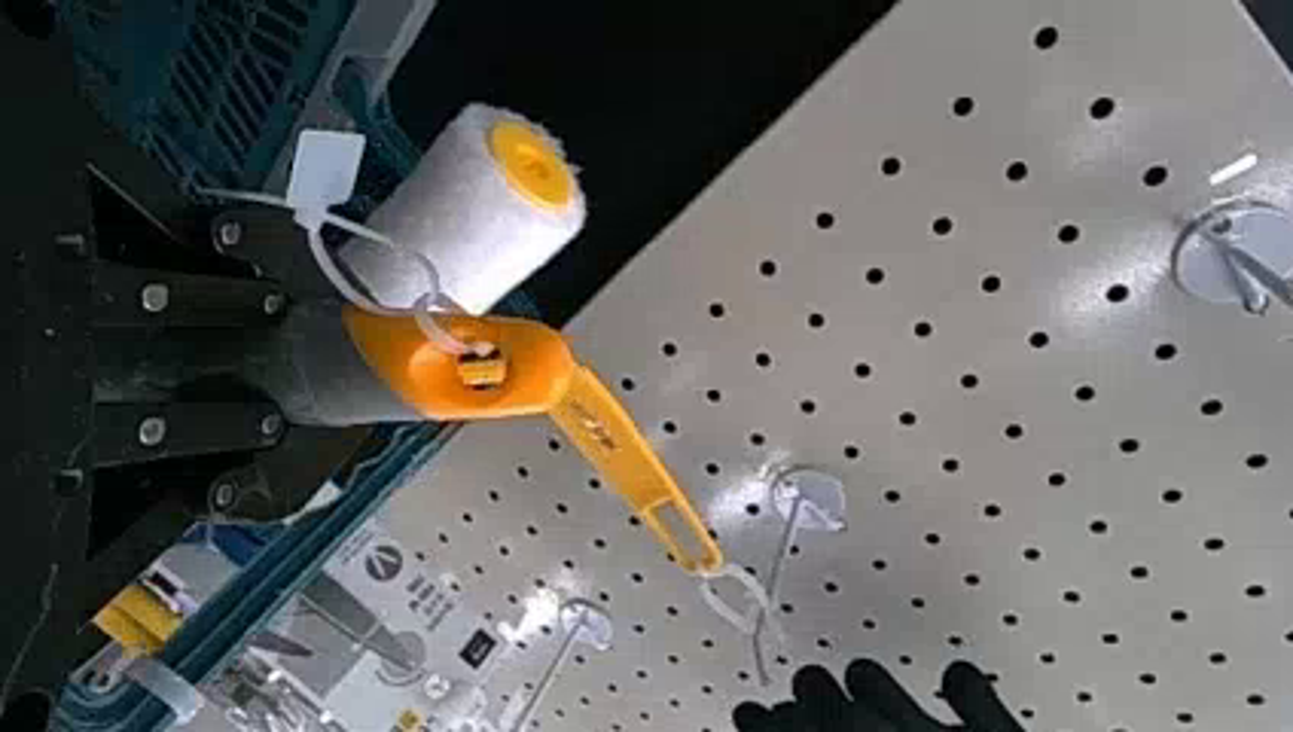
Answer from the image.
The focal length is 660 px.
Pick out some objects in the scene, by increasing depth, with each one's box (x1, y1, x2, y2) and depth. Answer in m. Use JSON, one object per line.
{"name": "white paint roller", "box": [338, 104, 586, 314], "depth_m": 0.162}
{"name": "metal pegboard hook", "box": [1174, 201, 1293, 314], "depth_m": 0.209}
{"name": "white pegboard", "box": [384, 0, 1293, 732], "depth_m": 0.247}
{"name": "teal plastic basket", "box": [58, 0, 354, 192], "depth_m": 0.272}
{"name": "metal pegboard hook", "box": [701, 467, 848, 686], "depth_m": 0.303}
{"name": "metal pegboard hook", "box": [503, 598, 613, 732], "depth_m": 0.392}

